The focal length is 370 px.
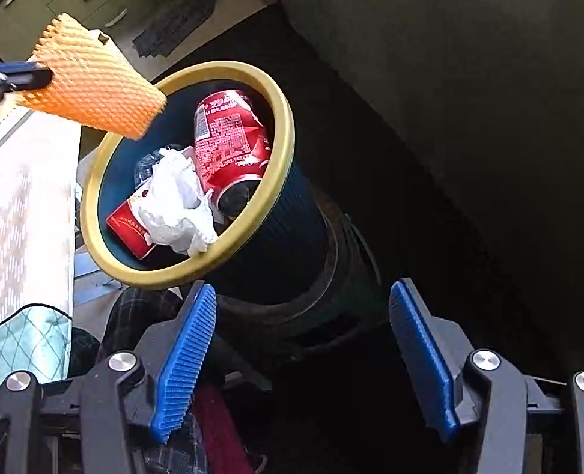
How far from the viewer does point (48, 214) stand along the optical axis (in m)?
0.304

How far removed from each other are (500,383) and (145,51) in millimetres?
2025

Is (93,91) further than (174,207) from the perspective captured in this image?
No

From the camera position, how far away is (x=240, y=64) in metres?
0.325

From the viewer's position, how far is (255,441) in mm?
804

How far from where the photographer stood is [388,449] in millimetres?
708

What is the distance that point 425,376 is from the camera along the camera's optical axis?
0.081m

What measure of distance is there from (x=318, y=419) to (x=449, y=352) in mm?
803

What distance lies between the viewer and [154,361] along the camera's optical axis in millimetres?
81

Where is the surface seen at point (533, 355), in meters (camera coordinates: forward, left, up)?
(0.646, -0.515, -0.269)

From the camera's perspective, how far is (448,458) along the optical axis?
66.0 centimetres

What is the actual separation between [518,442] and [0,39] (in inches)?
88.80

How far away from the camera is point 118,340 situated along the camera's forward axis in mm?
447

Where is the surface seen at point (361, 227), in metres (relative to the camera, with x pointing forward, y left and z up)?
(0.879, -0.166, 0.021)

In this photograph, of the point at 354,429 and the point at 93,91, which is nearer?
the point at 93,91

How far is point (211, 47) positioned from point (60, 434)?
5.306 ft

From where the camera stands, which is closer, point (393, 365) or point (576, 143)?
point (576, 143)
